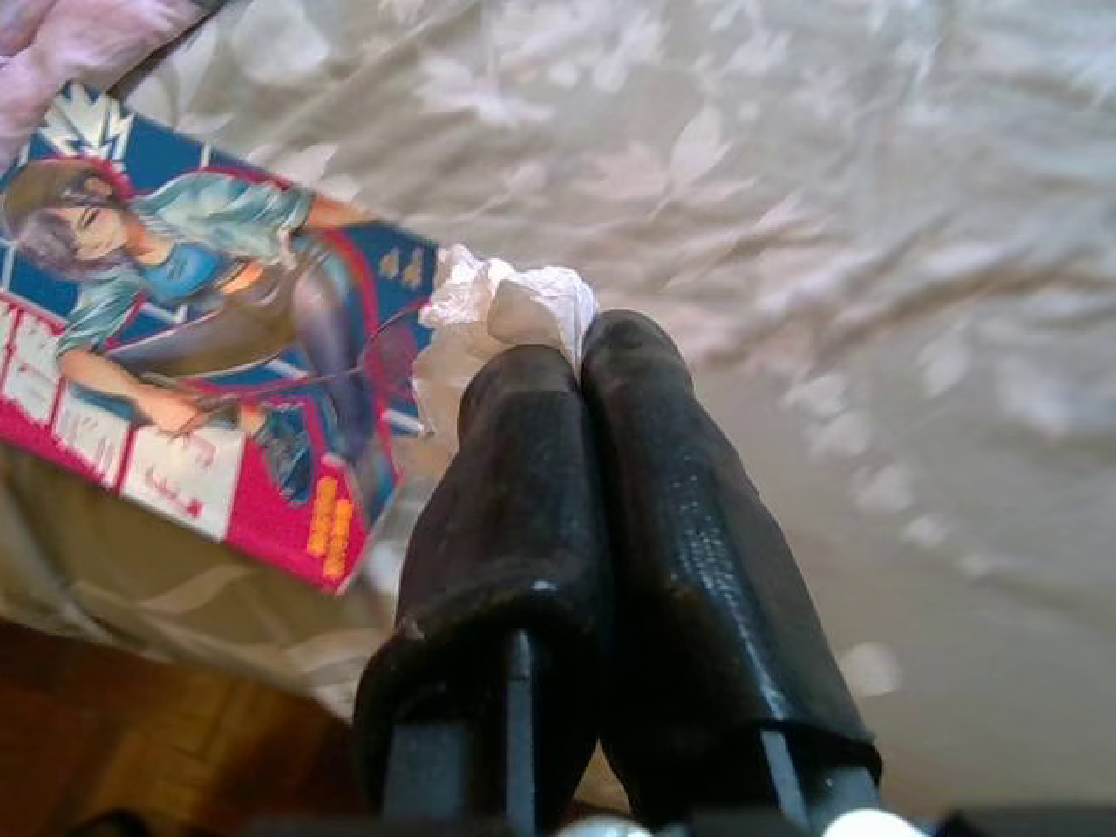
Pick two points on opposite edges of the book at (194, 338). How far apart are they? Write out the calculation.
Actual size ≈ 14.4 cm
Opposite edges: (123, 496), (268, 175)
Size in pixels = √((268 − 123)² + (496 − 175)²) = 352 px
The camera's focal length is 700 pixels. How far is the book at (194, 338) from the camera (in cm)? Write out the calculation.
Distance from the camera = focal length × actual size / size in pixels = 700 × 14.4 / 352 = 28.6 cm
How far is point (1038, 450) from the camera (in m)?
0.31
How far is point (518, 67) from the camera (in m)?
0.35
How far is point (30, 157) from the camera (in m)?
0.29
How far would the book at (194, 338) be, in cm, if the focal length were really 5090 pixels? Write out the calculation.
Distance from the camera = focal length × actual size / size in pixels = 5090 × 14.4 / 352 = 208.2 cm
